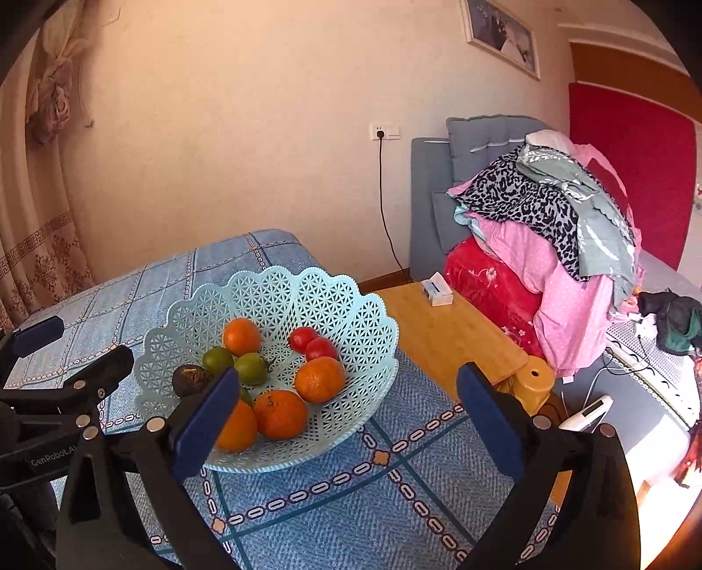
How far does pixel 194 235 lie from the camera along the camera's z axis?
1037 millimetres

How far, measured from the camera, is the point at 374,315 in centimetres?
23.1

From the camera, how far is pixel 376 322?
8.92 inches

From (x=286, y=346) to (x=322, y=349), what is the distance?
56mm

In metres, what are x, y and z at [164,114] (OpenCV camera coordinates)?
(-0.744, -0.709, 0.725)

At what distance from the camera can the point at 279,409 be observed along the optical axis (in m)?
0.163

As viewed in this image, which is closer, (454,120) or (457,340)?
(457,340)

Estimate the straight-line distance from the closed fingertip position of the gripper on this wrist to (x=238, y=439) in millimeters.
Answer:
93

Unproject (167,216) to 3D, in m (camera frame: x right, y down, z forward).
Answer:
(-0.774, -0.312, 0.941)

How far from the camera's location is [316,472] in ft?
0.499

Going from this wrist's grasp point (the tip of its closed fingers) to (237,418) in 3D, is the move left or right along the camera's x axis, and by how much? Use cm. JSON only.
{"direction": "left", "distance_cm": 7.0}

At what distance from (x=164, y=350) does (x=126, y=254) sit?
1110mm

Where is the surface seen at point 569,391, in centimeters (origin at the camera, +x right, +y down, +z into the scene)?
(89.6, 41.4, 75.7)

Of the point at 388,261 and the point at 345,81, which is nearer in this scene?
the point at 345,81

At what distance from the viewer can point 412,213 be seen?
1.480 meters

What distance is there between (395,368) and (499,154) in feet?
5.146

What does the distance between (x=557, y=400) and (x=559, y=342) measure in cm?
26.4

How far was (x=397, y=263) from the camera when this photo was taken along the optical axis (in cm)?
164.4

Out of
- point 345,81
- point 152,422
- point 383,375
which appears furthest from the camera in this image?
point 345,81

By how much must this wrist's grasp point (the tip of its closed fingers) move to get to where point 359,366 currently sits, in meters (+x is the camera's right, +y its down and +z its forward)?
(0.008, 0.027, 0.086)

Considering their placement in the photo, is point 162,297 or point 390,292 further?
point 390,292

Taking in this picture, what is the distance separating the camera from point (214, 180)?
0.976m

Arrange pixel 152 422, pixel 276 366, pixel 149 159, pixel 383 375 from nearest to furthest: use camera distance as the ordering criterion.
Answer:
pixel 152 422 → pixel 383 375 → pixel 276 366 → pixel 149 159

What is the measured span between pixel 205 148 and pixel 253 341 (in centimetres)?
103.7

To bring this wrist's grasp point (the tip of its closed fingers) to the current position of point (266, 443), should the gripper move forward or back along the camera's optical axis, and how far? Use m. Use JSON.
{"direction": "forward", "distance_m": 0.035}

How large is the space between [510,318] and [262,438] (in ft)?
3.692

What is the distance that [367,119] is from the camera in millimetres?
1133
